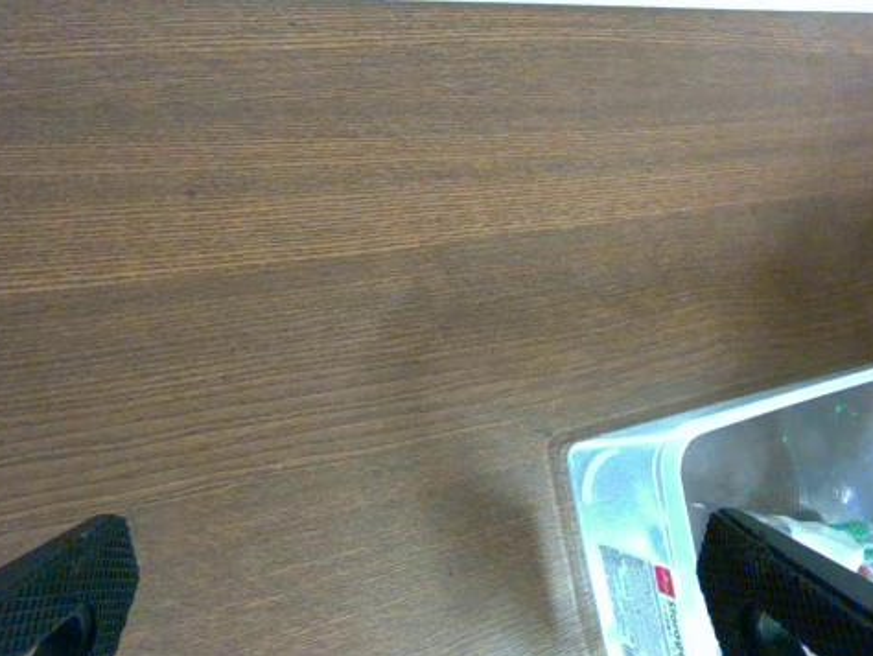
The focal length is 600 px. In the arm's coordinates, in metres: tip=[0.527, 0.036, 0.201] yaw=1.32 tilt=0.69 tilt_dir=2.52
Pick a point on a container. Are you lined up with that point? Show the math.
Container: at (859, 454)
Spot straight below the gripper: (292, 474)
Error right in the image ≈ 0.388 m
Error up in the image ≈ 0.013 m
Image right, in the arm's axes = (cos(yaw), sin(yaw)) = (cos(1.32), sin(1.32)) = (0.248, 0.969)
Image up, in the arm's axes = (-sin(yaw), cos(yaw)) = (-0.969, 0.248)
Move = error right × image right + error up × image up = 0.388 × (0.248, 0.969) + 0.013 × (-0.969, 0.248) = (0.084, 0.379) m
Goal = tip + move = (0.527, 0.036) + (0.084, 0.379) = (0.611, 0.415) m
Length of the move = √(0.084² + 0.379²) = 0.388 m
Lined up (within 0.02 m)? 0.388 ≥ 0.02, so no
